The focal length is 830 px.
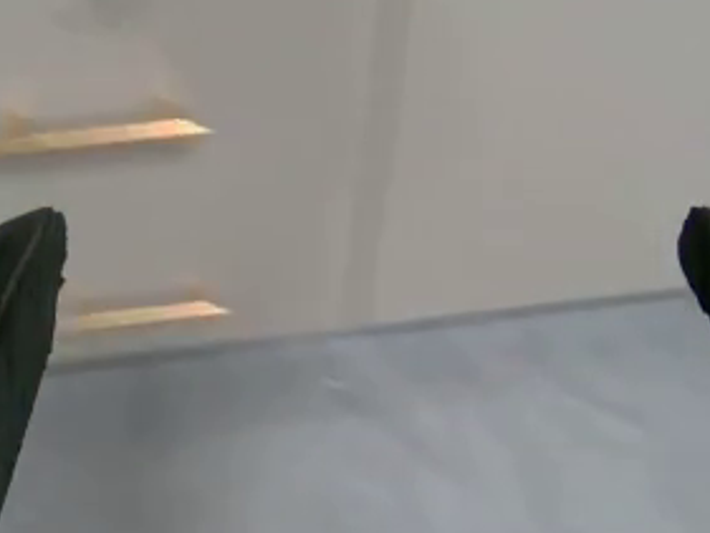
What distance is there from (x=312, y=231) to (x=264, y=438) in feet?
0.854

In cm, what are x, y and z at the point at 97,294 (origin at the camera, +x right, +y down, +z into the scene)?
(-24.3, 2.6, 77.0)

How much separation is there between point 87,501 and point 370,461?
299 mm

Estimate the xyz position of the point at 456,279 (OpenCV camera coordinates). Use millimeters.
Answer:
(107, 13, 909)

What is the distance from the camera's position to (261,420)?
909mm

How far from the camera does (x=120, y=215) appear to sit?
26.85 inches

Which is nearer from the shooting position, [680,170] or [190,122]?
[190,122]

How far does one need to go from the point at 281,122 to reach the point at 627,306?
0.563 m

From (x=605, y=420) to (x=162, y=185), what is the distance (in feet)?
1.854

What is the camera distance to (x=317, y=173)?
70.0 cm

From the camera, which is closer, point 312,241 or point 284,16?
point 284,16

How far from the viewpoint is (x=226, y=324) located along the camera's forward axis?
879 millimetres

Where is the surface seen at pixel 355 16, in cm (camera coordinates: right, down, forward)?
(-0.1, -17.4, 57.2)

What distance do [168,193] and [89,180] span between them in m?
0.065

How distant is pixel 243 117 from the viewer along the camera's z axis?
2.049 feet

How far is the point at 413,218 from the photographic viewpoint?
2.609 feet

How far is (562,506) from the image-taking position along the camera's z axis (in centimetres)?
89.1

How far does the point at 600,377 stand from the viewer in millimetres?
967

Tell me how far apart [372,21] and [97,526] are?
0.581m

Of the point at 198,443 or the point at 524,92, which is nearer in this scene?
the point at 524,92

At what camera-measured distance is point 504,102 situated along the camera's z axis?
0.688 m
